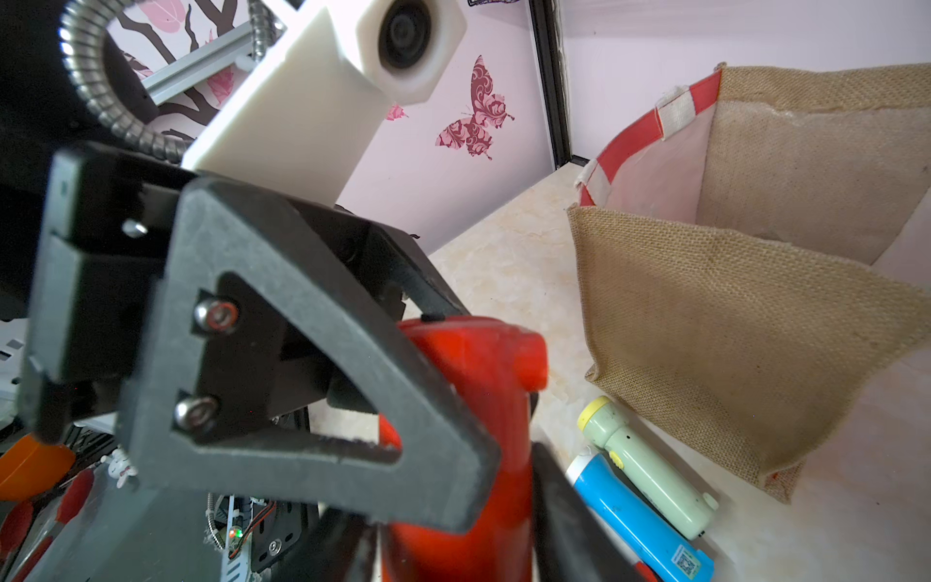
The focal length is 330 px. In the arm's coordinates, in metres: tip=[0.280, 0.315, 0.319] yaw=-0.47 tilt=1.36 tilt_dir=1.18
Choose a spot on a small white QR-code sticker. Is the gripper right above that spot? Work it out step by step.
Small white QR-code sticker: at (686, 562)
Where the gripper would land: (455, 465)
Error right in the picture ≈ 0.048 m
Error up in the picture ≈ -0.025 m
Picture right, in the arm's axes = (cos(yaw), sin(yaw)) = (cos(-0.47), sin(-0.47)) = (0.892, -0.453)
Picture up, in the arm's axes = (-sin(yaw), cos(yaw)) = (0.453, 0.892)
Move = error right * picture right + error up * picture up = 0.048 * (0.892, -0.453) + (-0.025) * (0.453, 0.892) = (0.031, -0.044) m
New position = tip + move = (0.280, 0.315) + (0.031, -0.044) = (0.311, 0.271) m
Distance to move = sqrt(0.031^2 + (-0.044)^2) = 0.054 m
Lined up (within 0.02 m)? 0.054 >= 0.02, so no
